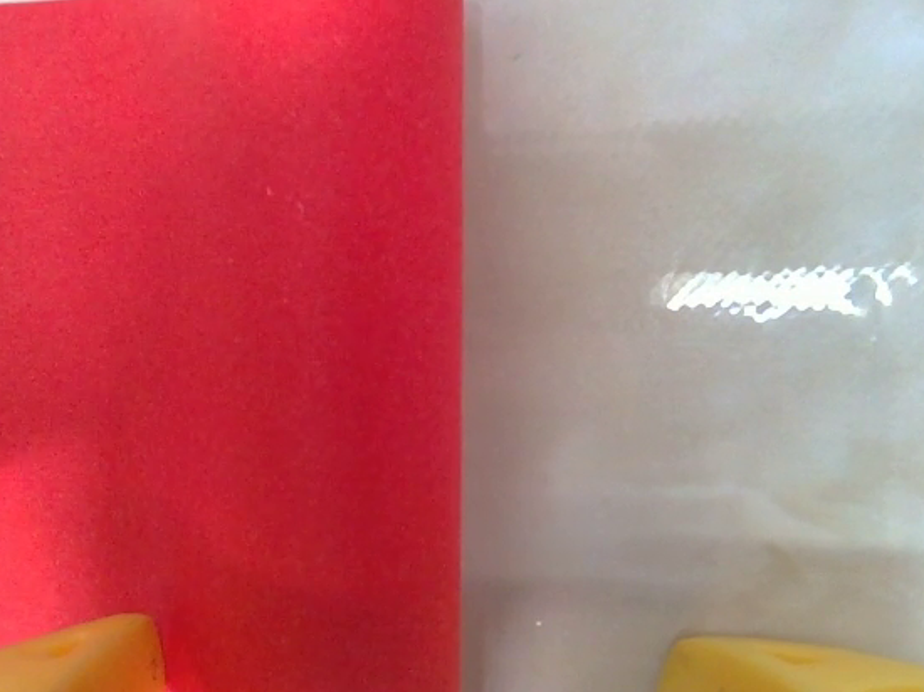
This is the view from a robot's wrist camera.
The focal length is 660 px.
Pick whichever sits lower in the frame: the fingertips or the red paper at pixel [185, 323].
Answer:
the fingertips
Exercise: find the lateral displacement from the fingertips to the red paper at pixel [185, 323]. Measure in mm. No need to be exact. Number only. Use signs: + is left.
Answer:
26
